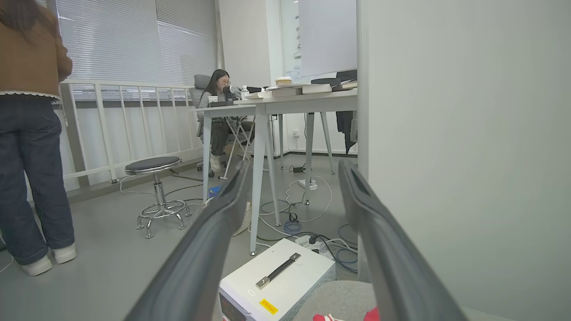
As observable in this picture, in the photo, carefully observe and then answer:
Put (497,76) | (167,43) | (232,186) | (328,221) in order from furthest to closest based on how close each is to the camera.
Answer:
(167,43), (328,221), (497,76), (232,186)

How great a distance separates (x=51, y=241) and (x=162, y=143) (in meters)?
1.720

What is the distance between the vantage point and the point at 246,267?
2.528 ft

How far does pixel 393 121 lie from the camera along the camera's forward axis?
0.544 metres

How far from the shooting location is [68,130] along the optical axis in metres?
1.908

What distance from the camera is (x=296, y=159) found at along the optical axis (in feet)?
10.234

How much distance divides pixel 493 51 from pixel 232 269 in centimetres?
117.1

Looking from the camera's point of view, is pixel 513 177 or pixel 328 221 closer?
pixel 513 177

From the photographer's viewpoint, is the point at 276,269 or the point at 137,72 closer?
the point at 276,269

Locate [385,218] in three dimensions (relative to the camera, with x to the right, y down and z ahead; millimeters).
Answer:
(33, 22, 72)

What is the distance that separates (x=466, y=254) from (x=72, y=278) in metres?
1.600

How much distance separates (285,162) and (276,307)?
2.419 meters

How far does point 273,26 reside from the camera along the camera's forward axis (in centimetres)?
268.9

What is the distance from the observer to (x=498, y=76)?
0.417 m

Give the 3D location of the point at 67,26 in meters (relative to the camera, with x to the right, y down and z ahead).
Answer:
(-1.902, -1.106, 1.787)

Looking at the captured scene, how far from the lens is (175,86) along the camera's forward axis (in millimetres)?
2627

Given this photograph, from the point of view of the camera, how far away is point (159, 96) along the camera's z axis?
2531 millimetres

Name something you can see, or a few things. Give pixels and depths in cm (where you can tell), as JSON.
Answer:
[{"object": "black handle", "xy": [282, 269], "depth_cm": 74.3}, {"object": "garment", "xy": [370, 314]}]
